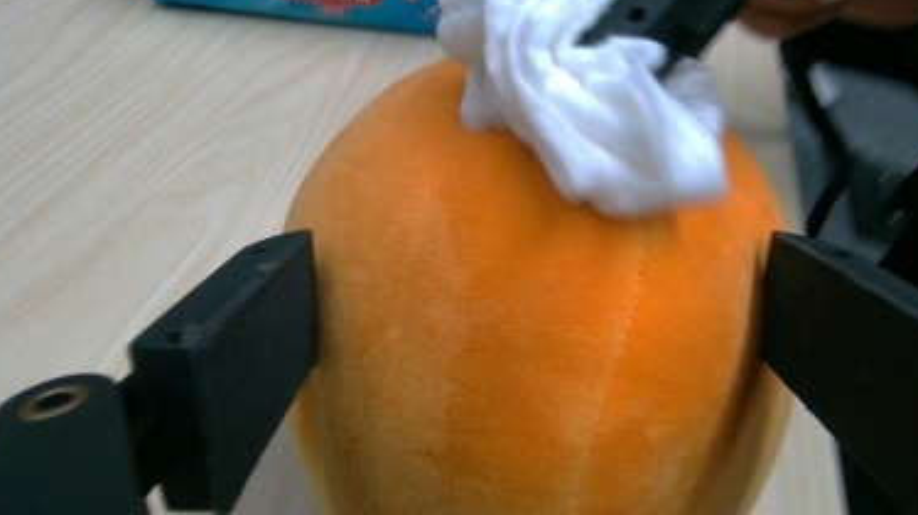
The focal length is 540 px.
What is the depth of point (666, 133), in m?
0.068
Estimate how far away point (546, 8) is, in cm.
8.3
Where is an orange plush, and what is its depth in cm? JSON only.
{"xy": [538, 383], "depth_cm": 8.0}
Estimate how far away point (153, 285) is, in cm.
17.8
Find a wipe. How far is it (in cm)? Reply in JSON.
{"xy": [619, 128], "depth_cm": 7.1}
